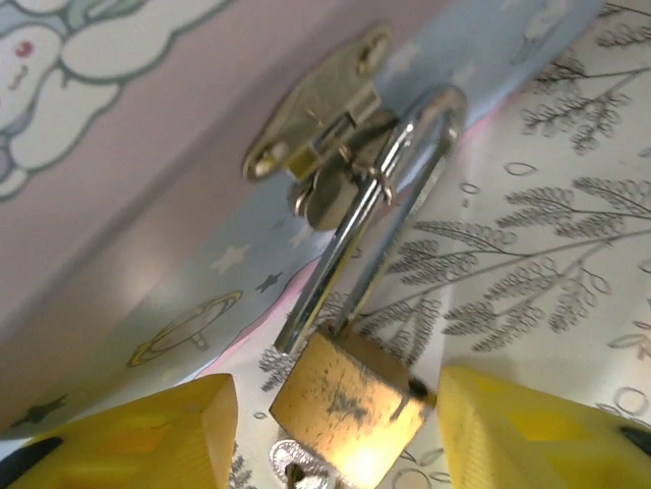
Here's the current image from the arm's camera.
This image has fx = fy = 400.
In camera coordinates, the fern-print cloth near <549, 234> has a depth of 10 centimeters.
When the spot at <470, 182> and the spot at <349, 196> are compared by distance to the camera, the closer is the spot at <349, 196>.
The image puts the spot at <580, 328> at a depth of 9 centimeters.
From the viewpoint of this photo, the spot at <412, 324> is 10 centimeters away.
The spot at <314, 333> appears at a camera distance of 9 centimeters.
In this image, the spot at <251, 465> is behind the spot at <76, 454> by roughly 4 centimeters.
